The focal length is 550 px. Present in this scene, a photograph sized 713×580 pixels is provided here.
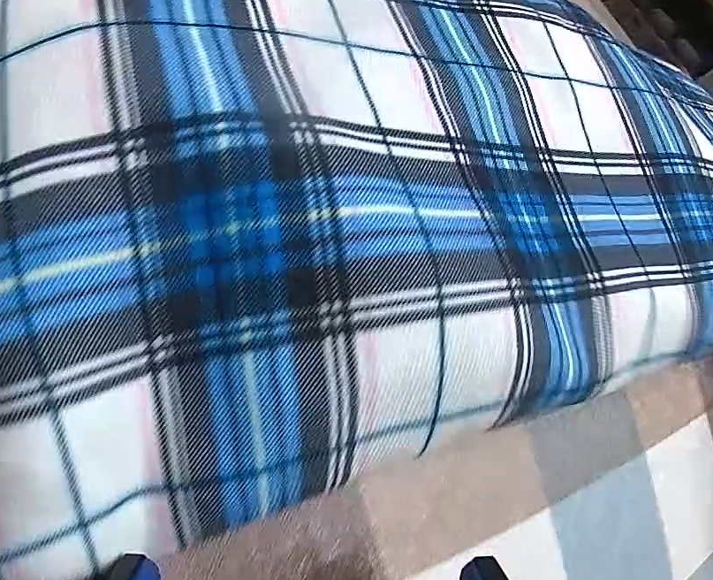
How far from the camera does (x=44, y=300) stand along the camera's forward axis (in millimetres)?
97

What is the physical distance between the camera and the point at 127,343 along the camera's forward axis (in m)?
0.104

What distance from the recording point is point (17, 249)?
0.097m

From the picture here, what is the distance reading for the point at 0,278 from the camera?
0.311ft

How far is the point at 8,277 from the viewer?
96mm
